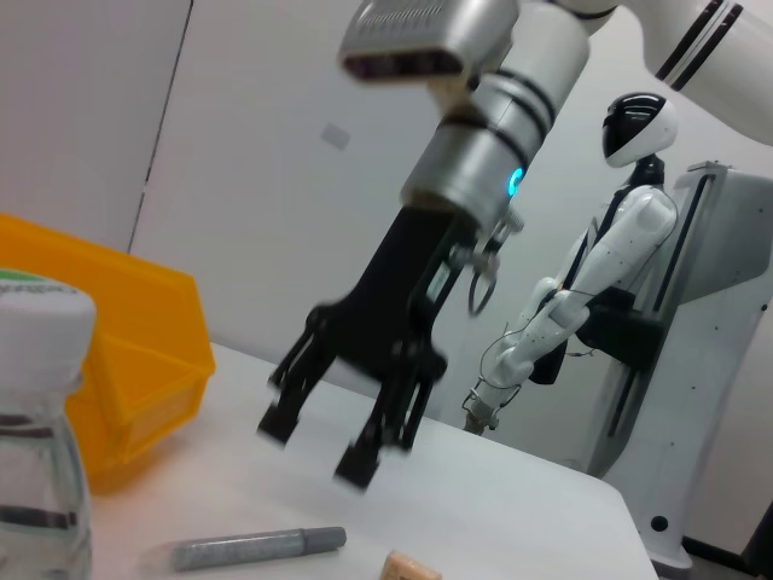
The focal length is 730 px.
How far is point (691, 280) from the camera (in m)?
1.853
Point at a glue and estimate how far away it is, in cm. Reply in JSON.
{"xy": [255, 547], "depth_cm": 41.7}
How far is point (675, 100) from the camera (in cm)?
241.9
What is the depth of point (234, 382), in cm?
72.6
